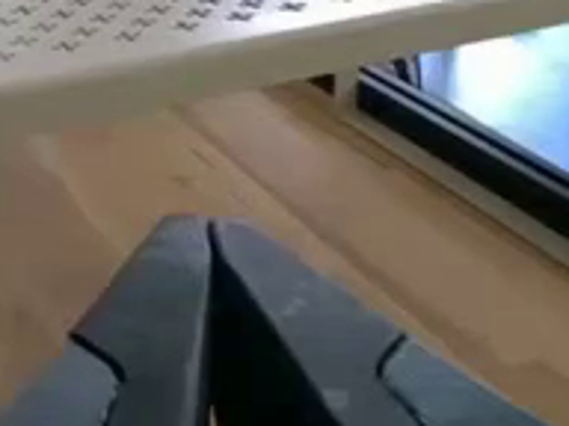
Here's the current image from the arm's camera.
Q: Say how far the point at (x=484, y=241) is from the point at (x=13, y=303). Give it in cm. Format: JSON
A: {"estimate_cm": 21.1}
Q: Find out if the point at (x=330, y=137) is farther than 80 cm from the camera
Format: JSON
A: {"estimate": false}
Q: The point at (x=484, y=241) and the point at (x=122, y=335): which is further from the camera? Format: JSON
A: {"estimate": "point at (x=484, y=241)"}
